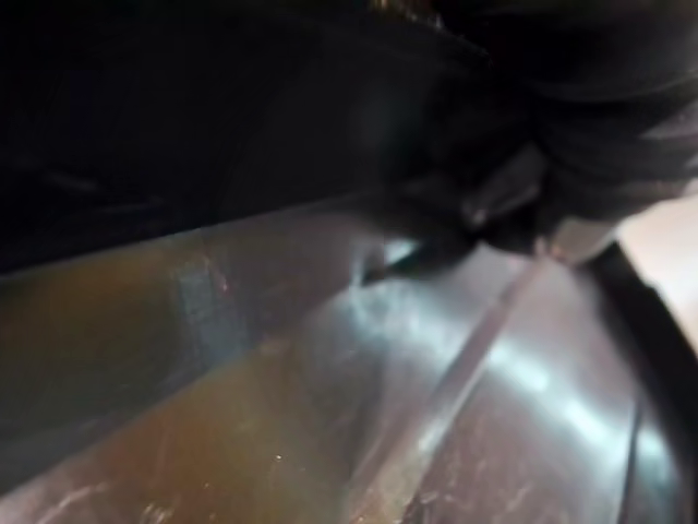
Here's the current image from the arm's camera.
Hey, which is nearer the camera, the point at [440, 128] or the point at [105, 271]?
the point at [105, 271]
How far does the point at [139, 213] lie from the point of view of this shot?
5.8 cm
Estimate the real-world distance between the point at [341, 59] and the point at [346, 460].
7.6 cm
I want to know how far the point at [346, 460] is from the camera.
6.3 cm
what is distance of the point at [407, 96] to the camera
7.5 cm
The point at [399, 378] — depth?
7.9 cm
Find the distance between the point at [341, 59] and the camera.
6.2 cm
